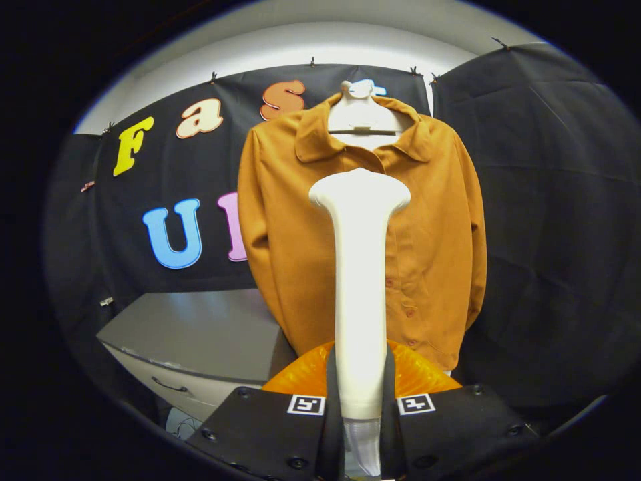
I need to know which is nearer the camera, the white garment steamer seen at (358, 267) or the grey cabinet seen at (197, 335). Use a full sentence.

Between the white garment steamer seen at (358, 267) and the grey cabinet seen at (197, 335), the one that comes first in depth is the white garment steamer.

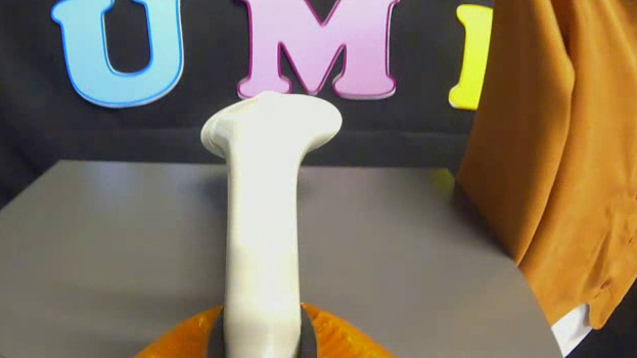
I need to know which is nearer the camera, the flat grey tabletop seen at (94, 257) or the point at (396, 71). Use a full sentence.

Between the flat grey tabletop seen at (94, 257) and the point at (396, 71), the one that comes first in depth is the flat grey tabletop seen at (94, 257).

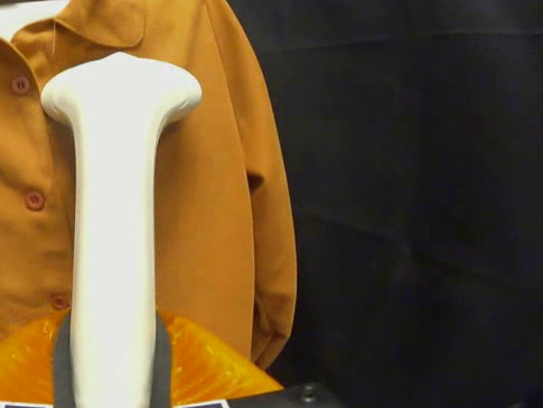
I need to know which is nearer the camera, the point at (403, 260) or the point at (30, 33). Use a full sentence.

Between the point at (403, 260) and the point at (30, 33), the one that comes first in depth is the point at (30, 33).

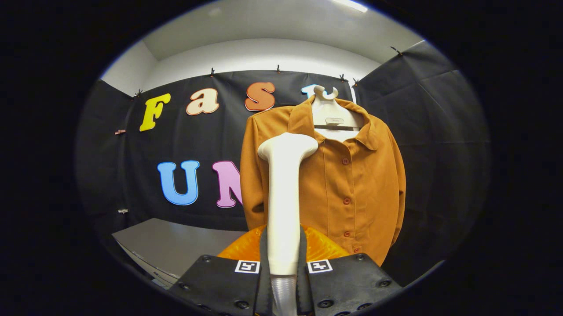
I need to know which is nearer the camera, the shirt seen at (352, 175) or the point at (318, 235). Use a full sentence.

Between the shirt seen at (352, 175) and the point at (318, 235), the one that comes first in depth is the point at (318, 235).

